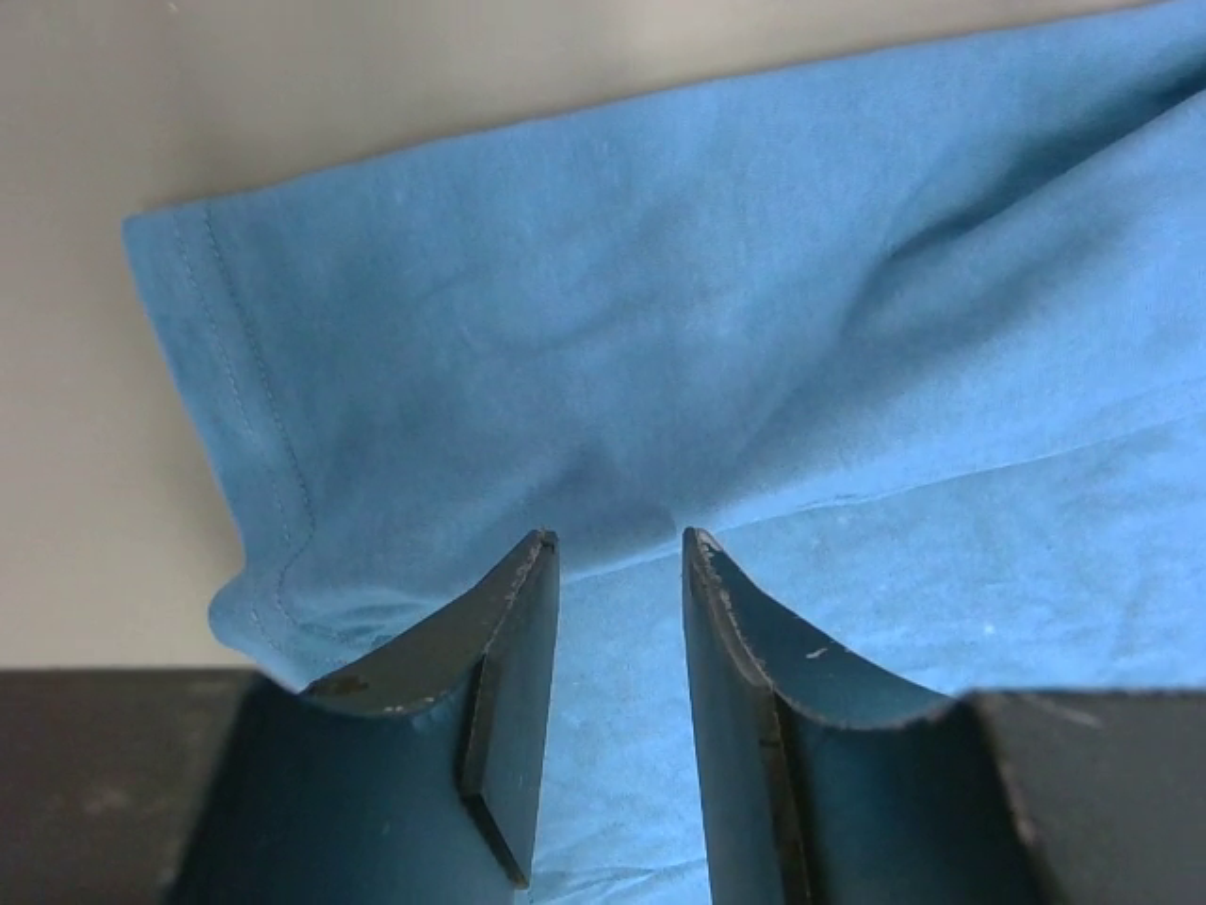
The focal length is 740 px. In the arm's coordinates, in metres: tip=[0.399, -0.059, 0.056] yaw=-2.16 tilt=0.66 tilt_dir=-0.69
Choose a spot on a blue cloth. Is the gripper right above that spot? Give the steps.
Blue cloth: pixel (860, 315)
Going straight down, the gripper lands at: (608, 500)
Offset right in the picture ≈ 0.062 m
Offset up in the picture ≈ 0.045 m
Picture right, in the arm's axes = (cos(yaw), sin(yaw)) = (cos(-2.16), sin(-2.16)) = (-0.556, -0.831)
Picture up, in the arm's axes = (-sin(yaw), cos(yaw)) = (0.831, -0.556)
Move = offset right * picture right + offset up * picture up = 0.062 * (-0.556, -0.831) + 0.045 * (0.831, -0.556) = (0.003, -0.077) m
New position = tip + move = (0.399, -0.059) + (0.003, -0.077) = (0.402, -0.136) m
Distance to move = sqrt(0.003^2 + (-0.077)^2) = 0.077 m
Lined up (within 0.02 m)? 0.077 >= 0.02, so no
